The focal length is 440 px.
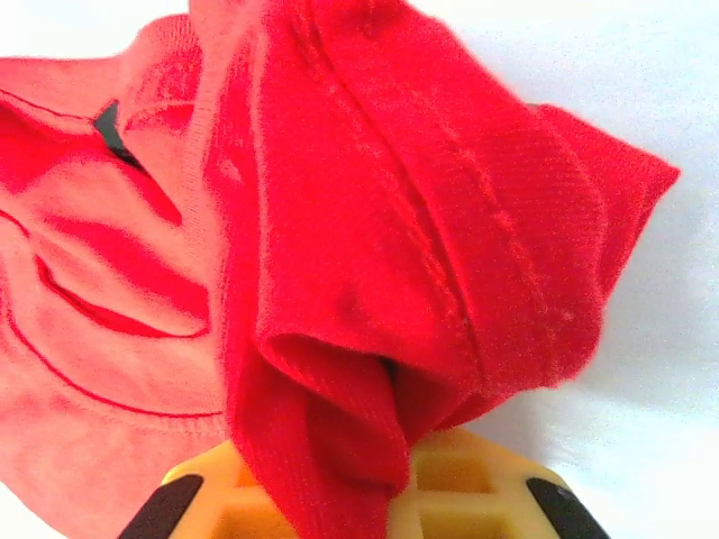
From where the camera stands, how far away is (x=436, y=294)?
2.43 inches

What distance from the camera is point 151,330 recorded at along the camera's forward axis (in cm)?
12.5

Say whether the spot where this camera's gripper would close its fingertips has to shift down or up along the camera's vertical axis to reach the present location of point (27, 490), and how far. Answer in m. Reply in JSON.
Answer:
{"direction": "down", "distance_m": 0.049}

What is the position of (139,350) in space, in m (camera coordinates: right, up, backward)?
(-0.064, -0.024, -0.128)

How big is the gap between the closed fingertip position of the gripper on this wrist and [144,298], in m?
0.07

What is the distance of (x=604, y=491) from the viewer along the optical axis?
0.10 meters

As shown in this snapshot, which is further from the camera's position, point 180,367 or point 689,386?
point 180,367

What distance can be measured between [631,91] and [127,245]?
0.13 meters

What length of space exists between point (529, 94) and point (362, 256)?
0.06 m

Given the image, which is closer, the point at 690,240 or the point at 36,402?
the point at 690,240

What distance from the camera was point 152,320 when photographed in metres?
0.12

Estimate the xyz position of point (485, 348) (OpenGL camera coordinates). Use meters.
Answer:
(0.019, -0.011, -0.064)

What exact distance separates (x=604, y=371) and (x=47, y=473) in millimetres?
185

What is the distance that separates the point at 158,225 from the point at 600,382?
116 mm

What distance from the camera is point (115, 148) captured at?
0.12m

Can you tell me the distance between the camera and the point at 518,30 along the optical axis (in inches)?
3.76

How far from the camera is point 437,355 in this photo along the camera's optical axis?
6.2 cm

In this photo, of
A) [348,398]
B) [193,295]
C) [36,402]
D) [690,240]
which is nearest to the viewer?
[348,398]

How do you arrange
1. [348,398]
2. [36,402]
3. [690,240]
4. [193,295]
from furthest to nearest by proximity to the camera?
1. [36,402]
2. [193,295]
3. [690,240]
4. [348,398]

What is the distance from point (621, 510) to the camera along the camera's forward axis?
3.97 inches

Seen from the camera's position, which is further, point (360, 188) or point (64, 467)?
point (64, 467)

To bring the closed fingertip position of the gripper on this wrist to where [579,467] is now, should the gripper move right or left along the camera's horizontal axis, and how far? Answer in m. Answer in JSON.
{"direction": "right", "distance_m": 0.051}

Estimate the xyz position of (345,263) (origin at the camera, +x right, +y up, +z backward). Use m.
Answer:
(-0.002, 0.001, -0.062)

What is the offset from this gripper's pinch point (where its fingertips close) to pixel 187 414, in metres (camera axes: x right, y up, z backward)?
(-0.051, -0.009, -0.034)

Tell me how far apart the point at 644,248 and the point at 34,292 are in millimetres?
170

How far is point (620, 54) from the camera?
8.8 cm

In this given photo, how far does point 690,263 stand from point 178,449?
0.461 feet
